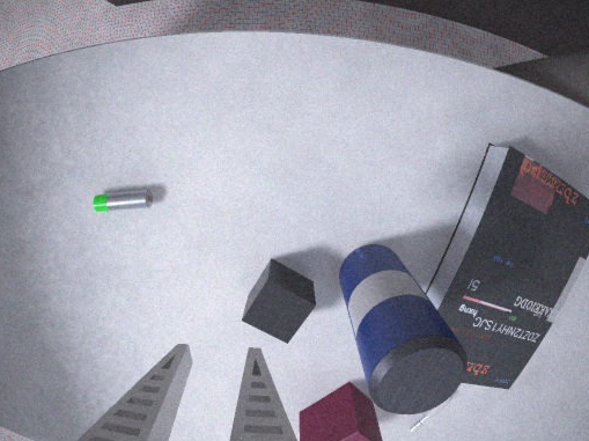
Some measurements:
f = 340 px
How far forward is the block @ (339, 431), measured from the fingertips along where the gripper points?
about 3.0 inches
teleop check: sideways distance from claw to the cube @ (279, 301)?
right: 0.7 inches
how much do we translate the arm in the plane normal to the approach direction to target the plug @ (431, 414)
right: 7.1 inches, down: 8.1 inches
